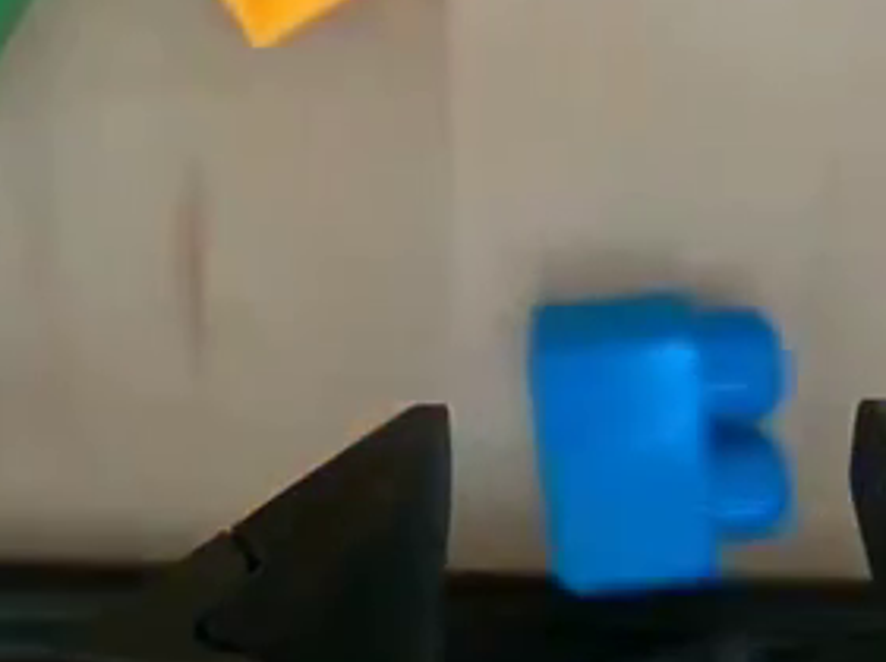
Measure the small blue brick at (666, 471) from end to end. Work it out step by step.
Real size ≈ 6.8 cm
Opposite edges: (650, 294), (676, 583)
Size in pixels = sqrt((676 - 650)^2 + (583 - 294)^2) = 290 px
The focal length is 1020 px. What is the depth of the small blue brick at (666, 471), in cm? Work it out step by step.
Distance from the camera = focal length * real size / size in pixels = 1020 * 6.8 / 290 = 23.9 cm
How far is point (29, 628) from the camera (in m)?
0.259
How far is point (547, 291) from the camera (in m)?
0.250
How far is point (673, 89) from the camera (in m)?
0.236
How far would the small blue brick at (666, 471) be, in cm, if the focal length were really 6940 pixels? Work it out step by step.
Distance from the camera = focal length * real size / size in pixels = 6940 * 6.8 / 290 = 162.7 cm
